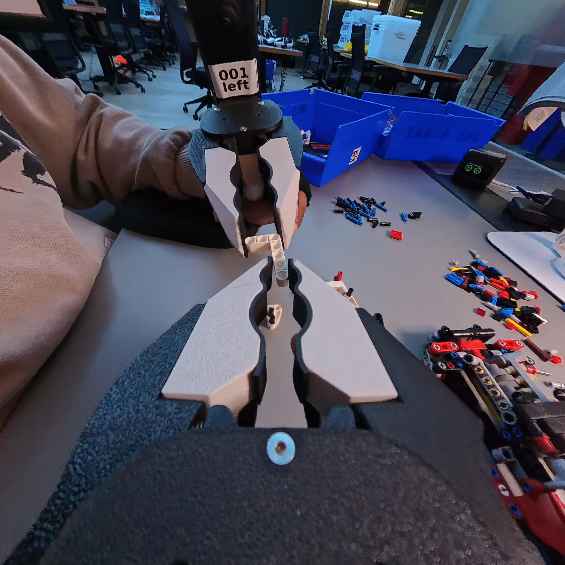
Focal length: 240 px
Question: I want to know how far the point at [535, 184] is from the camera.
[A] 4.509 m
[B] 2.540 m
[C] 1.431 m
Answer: [B]

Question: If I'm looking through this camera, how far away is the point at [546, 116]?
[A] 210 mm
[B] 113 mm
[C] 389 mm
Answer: [C]

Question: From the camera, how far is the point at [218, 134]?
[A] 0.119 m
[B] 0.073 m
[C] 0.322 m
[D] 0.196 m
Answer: [D]

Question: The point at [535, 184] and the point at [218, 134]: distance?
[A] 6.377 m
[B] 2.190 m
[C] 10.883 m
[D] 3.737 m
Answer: [D]

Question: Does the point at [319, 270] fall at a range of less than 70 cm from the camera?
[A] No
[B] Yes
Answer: [B]

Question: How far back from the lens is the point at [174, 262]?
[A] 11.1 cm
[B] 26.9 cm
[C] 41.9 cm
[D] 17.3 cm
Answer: [B]

